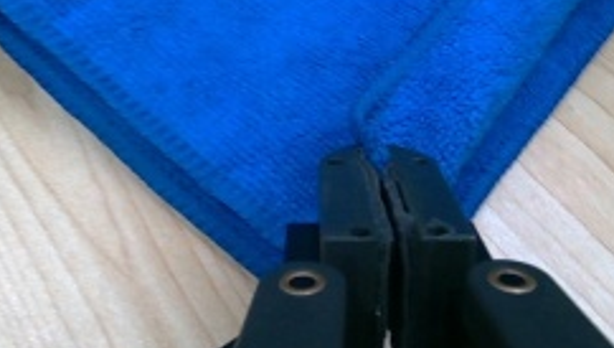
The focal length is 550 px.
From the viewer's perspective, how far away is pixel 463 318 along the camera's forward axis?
0.233 feet

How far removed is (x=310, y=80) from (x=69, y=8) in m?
0.055

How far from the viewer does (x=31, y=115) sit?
0.138 m

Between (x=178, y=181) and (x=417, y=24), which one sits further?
(x=417, y=24)

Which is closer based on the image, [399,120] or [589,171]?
[399,120]

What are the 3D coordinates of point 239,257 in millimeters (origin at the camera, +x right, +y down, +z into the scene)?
(-13, 17, 113)

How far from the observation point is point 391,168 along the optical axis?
0.096 m

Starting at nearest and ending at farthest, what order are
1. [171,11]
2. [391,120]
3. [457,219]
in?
1. [457,219]
2. [391,120]
3. [171,11]

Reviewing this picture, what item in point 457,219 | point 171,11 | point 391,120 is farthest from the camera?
point 171,11

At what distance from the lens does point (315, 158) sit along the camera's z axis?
0.116 m

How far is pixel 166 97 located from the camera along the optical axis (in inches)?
4.57

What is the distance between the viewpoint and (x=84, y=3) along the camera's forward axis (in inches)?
4.78

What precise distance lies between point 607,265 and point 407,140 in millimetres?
65

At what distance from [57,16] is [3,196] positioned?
0.143 feet

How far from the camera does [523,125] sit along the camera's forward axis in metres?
0.142

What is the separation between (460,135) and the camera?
113 mm

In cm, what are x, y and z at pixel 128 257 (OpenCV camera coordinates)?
(-4.0, 1.9, 12.6)

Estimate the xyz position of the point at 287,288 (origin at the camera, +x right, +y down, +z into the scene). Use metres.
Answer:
(-0.002, 0.014, 0.070)

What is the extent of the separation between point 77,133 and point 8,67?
29 mm

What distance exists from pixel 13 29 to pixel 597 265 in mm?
148

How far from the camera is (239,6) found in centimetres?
14.0

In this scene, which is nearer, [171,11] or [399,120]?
[399,120]

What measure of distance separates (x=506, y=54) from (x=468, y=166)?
26 mm
